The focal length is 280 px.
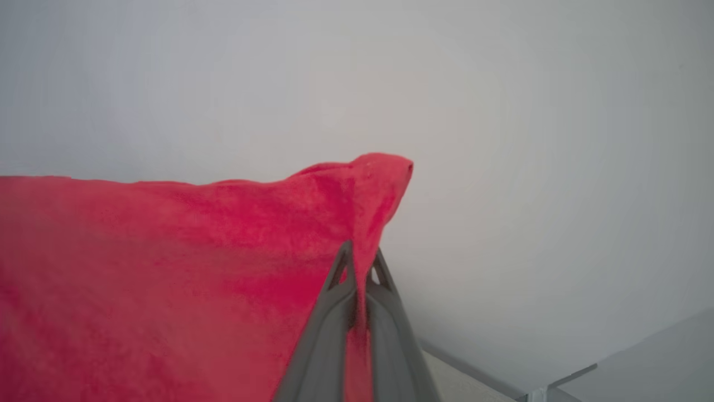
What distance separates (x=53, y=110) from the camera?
0.717 m

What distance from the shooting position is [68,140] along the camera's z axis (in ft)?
2.612

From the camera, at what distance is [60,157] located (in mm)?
797
